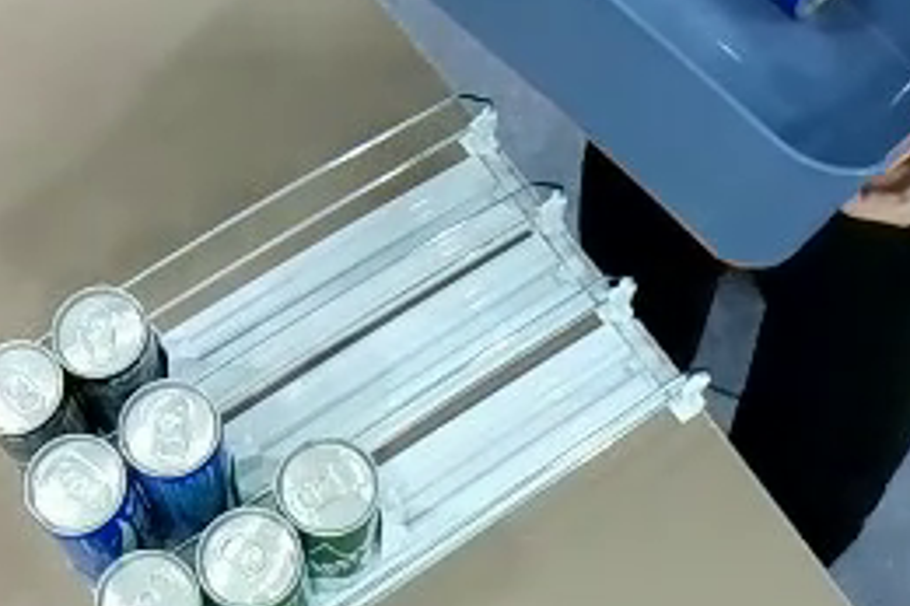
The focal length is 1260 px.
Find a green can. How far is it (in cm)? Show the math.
Pixel: (327, 481)
Endpoints: (296, 525), (375, 487)
Span in pixels = sqrt((375 - 296)^2 + (525 - 487)^2) = 88 px
Actual span: about 4.3 cm
Distance = focal length * actual span / span in pixels = 1260 * 4.3 / 88 = 61.6 cm
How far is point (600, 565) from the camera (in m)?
0.763
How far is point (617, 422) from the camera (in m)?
0.789
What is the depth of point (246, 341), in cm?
77.1
